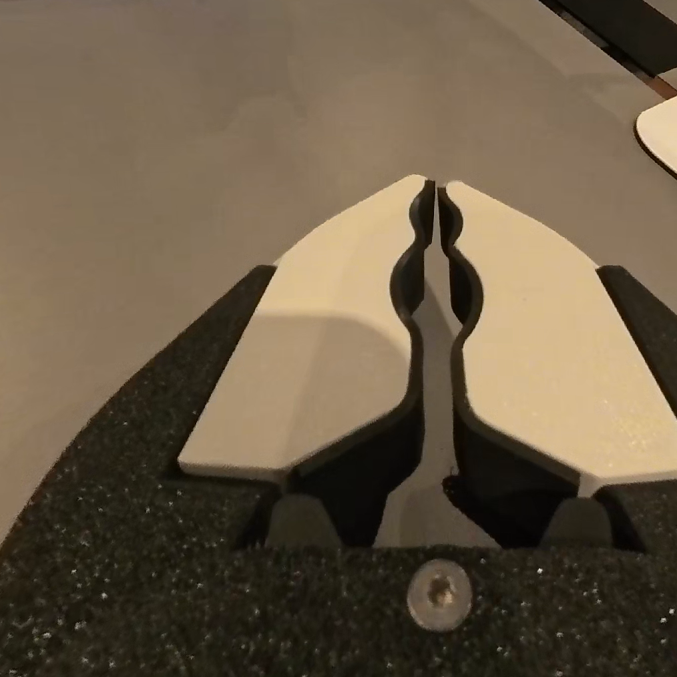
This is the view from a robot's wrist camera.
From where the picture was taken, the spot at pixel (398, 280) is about 9.2cm away.
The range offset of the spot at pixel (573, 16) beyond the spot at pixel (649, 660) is 28.2cm.
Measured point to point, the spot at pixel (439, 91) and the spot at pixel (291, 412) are 23.6cm apart.
